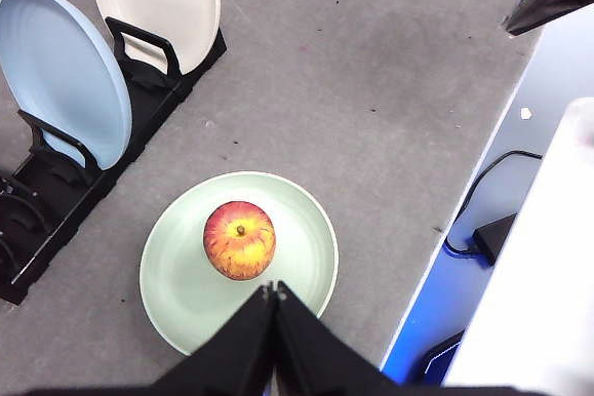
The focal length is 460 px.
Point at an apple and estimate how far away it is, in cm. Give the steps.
Pixel: (239, 232)
Endpoints: (239, 201), (239, 279)
Size in the image = 279 − 201 = 78 px
Physical size ≈ 7.1 cm
Distance from the camera = focal length × physical size / size in the image = 460 × 7.1 / 78 = 41.9 cm
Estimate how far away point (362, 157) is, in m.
0.520
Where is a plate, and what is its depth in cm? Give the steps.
Pixel: (189, 299)
Endpoints: (139, 283), (332, 228)
Size in the image = √((332 − 139)² + (283 − 228)²) = 201 px
Physical size ≈ 20.1 cm
Distance from the camera = focal length × physical size / size in the image = 460 × 20.1 / 201 = 46.0 cm
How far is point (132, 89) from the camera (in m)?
0.605
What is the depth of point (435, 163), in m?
0.501
